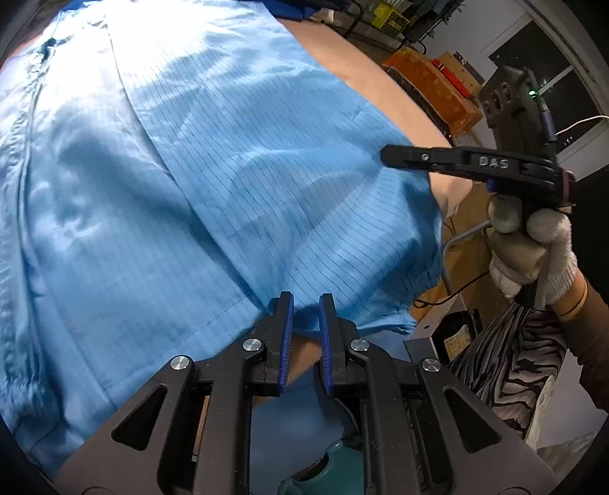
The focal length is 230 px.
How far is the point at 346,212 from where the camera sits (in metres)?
0.153

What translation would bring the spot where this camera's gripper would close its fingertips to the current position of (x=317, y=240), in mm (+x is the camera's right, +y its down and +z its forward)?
(8, -36, 10)

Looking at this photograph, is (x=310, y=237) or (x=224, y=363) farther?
(x=310, y=237)

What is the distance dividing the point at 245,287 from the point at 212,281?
1.7cm

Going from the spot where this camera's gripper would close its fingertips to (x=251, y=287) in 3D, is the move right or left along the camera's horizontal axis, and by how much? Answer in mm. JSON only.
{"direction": "left", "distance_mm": 26}

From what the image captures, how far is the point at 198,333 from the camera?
0.102m

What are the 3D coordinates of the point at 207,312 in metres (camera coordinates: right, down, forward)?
(-0.047, 0.034, 0.105)

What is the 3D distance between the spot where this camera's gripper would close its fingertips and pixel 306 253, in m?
0.029

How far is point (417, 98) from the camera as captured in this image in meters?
1.383

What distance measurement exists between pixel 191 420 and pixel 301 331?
0.267 feet

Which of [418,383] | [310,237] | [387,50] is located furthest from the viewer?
[387,50]

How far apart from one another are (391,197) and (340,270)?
7.3 cm

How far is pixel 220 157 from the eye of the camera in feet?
0.426

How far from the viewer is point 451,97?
3.846ft

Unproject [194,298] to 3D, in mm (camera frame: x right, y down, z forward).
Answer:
(-53, 27, 104)

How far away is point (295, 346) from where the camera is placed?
12.3 centimetres

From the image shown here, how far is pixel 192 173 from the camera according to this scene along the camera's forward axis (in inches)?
4.82

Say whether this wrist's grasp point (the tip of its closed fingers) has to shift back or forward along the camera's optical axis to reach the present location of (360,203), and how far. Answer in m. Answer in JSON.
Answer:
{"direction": "forward", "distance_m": 0.029}

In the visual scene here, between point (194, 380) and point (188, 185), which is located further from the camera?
point (188, 185)

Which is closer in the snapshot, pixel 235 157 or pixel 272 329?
pixel 272 329

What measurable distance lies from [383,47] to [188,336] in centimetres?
307.6

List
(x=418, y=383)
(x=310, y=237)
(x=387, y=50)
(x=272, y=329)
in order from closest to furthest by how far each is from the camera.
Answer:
(x=418, y=383) < (x=272, y=329) < (x=310, y=237) < (x=387, y=50)

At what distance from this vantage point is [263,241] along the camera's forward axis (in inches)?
4.97

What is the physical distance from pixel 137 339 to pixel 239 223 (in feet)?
0.273

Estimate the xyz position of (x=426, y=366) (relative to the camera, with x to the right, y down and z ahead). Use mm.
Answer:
(42, 42, 65)

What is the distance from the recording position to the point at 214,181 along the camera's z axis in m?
0.126

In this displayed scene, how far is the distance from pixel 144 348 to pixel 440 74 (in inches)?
84.81
